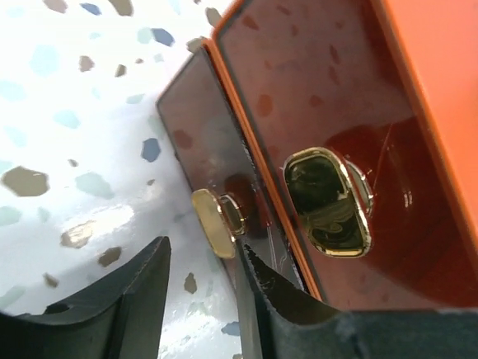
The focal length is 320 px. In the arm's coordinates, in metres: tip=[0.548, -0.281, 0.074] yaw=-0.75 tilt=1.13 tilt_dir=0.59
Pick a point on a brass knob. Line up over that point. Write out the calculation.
Brass knob: pixel (330, 193)
Spot straight below the gripper: (165, 250)
Error right in the picture ≈ 0.018 m
Error up in the picture ≈ 0.014 m
Picture right, in the arm's axes = (cos(yaw), sin(yaw)) = (cos(-0.75), sin(-0.75)) = (0.732, -0.682)
Picture up, in the arm's axes = (-sin(yaw), cos(yaw)) = (0.682, 0.732)
Move = error right × picture right + error up × picture up = 0.018 × (0.732, -0.682) + 0.014 × (0.682, 0.732) = (0.023, -0.002) m
Target = tip + move = (0.548, -0.281) + (0.023, -0.002) = (0.571, -0.283) m
Distance to move = √(0.023² + (-0.002)²) = 0.023 m
Lined up to begin with (within 0.02 m)? 0.023 ≥ 0.02, so no
